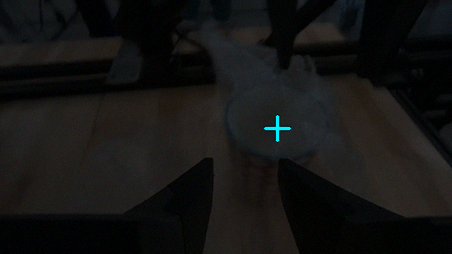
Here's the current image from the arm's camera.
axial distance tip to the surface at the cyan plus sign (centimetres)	9
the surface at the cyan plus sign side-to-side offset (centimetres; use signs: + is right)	+3
